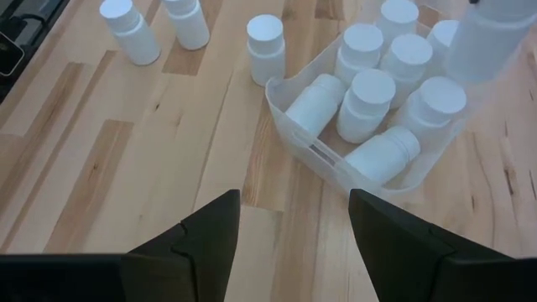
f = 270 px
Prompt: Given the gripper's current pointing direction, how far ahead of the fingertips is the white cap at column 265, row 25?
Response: 7.7 in

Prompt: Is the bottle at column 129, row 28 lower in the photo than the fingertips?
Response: no

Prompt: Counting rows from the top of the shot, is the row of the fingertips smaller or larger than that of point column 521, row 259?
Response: smaller

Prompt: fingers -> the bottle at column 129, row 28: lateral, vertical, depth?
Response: left: 6.5 in, up: 3.1 in, forward: 9.1 in

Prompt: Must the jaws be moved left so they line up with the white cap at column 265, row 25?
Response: yes

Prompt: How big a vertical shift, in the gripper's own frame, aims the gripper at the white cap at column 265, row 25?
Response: up: 3.1 in

